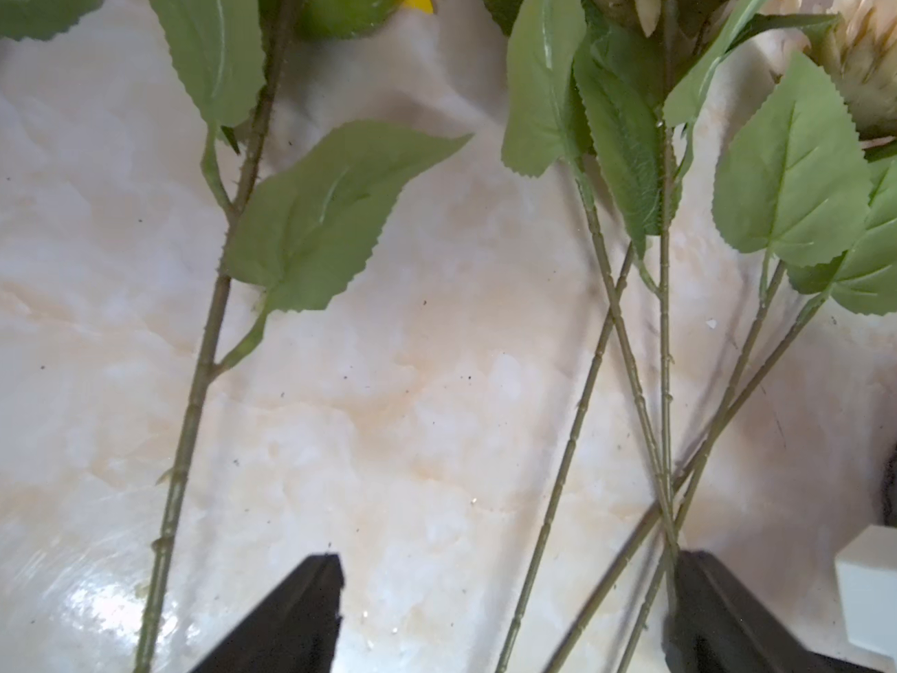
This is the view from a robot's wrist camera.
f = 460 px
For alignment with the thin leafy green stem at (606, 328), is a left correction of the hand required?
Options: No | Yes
No
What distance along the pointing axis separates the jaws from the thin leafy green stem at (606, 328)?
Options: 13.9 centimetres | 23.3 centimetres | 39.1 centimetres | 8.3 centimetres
13.9 centimetres
